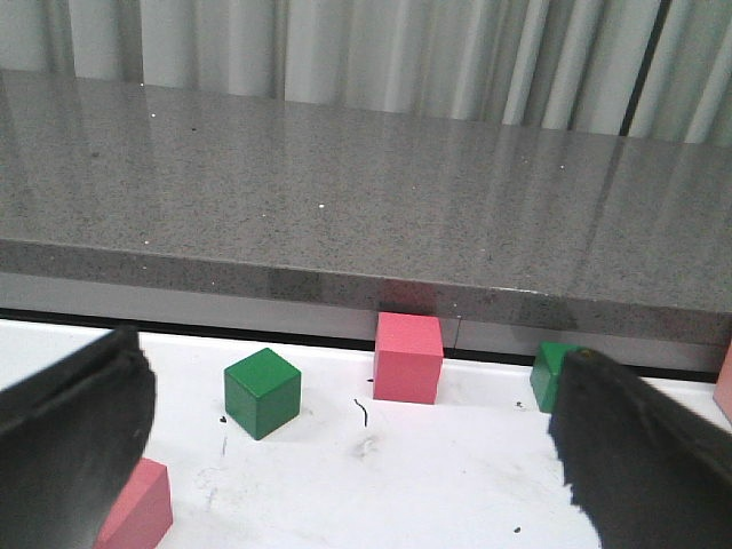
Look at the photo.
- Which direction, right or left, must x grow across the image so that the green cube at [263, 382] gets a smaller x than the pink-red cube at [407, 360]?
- Right
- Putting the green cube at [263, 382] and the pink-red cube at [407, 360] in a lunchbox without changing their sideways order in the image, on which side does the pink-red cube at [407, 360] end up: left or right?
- Right
